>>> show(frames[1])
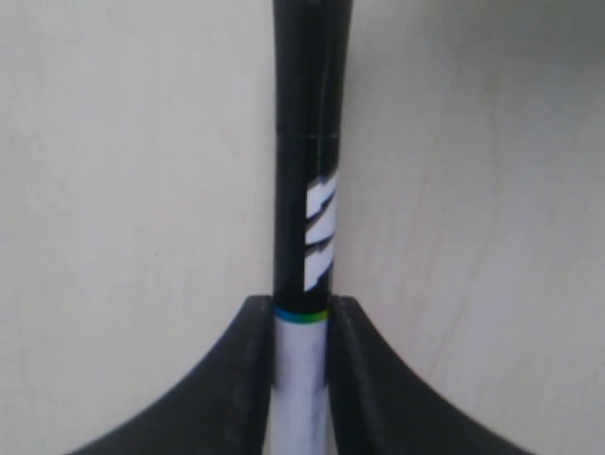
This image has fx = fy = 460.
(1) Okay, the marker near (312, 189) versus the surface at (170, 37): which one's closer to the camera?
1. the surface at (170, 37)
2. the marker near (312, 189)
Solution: 2. the marker near (312, 189)
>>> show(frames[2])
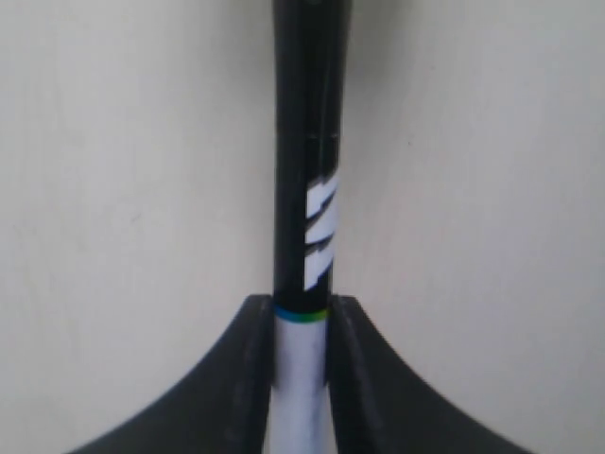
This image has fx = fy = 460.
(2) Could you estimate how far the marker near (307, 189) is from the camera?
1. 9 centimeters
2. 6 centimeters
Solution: 1. 9 centimeters
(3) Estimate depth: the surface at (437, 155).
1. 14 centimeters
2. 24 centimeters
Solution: 1. 14 centimeters
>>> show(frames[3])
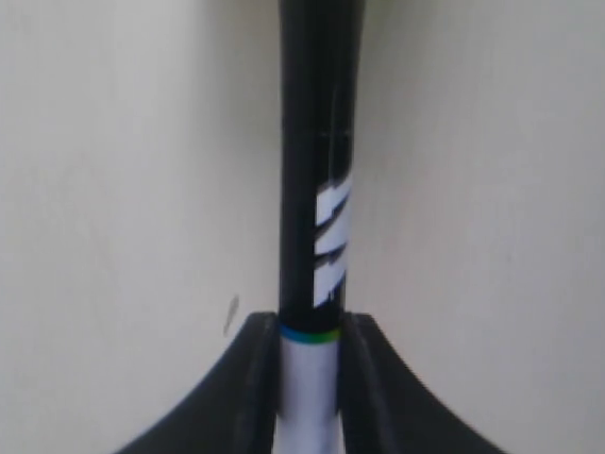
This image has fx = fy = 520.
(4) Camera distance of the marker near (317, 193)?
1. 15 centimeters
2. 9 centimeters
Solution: 2. 9 centimeters
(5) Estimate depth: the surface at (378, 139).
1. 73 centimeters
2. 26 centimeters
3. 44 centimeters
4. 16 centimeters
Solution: 4. 16 centimeters
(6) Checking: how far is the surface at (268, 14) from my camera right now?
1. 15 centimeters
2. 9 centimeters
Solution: 1. 15 centimeters
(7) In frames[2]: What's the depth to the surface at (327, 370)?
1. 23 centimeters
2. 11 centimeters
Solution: 2. 11 centimeters
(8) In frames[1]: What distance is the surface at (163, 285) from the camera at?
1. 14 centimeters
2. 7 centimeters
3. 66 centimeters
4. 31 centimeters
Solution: 1. 14 centimeters
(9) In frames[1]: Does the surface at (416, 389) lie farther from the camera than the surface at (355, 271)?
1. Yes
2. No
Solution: 2. No
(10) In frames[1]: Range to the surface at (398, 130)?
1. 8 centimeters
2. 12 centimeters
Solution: 2. 12 centimeters
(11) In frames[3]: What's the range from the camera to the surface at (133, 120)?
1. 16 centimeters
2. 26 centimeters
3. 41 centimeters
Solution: 1. 16 centimeters
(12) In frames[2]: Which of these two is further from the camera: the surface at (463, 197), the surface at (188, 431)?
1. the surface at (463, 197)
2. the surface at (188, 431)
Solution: 1. the surface at (463, 197)
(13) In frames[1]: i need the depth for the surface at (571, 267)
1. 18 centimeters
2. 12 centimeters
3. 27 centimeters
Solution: 2. 12 centimeters
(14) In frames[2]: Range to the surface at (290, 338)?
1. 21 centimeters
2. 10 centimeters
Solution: 2. 10 centimeters
